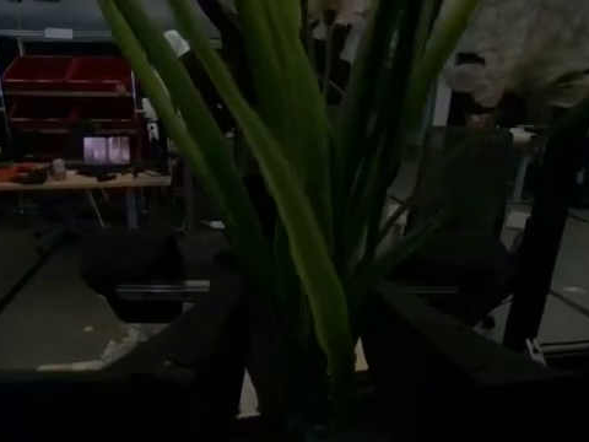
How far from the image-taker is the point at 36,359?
6.388 ft

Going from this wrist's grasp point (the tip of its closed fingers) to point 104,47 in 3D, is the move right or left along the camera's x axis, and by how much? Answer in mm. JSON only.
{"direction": "left", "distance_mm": 1729}

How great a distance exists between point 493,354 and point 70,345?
8.042 ft

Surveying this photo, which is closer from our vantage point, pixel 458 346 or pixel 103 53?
pixel 458 346

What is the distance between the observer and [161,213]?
3.133m

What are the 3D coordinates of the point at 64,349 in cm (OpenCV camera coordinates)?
(-123.7, 69.0, 204.4)

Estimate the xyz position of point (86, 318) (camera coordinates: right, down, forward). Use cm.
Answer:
(-125.8, 59.0, 231.3)

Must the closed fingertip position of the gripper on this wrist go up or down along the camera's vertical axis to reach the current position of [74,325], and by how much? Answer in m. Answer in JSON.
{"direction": "down", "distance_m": 0.596}

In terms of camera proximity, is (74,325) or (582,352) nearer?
(582,352)

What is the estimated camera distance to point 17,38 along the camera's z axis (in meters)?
3.363

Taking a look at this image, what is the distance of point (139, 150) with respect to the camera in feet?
9.321

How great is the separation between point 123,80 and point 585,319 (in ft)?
13.091

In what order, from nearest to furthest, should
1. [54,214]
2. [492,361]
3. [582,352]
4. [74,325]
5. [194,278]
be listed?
[492,361] → [194,278] → [582,352] → [74,325] → [54,214]

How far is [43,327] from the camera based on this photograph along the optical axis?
2.208m

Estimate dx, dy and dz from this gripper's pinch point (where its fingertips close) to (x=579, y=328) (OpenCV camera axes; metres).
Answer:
(1.736, 0.637, 2.392)

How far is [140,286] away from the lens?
0.603ft

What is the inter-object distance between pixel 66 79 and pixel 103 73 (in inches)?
12.42

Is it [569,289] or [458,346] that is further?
[569,289]

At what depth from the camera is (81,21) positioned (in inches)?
139.35

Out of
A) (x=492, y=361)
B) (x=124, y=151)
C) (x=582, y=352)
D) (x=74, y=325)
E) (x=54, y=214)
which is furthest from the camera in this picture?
(x=54, y=214)

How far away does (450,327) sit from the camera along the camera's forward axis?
74 millimetres

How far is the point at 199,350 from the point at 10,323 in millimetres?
2792

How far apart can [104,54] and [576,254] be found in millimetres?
4569

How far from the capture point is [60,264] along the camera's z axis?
2951 millimetres

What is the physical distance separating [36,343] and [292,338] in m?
2.507

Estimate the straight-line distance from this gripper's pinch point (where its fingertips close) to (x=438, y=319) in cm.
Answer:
4.0

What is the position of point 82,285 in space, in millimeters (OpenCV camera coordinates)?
(-1488, 453, 2690)
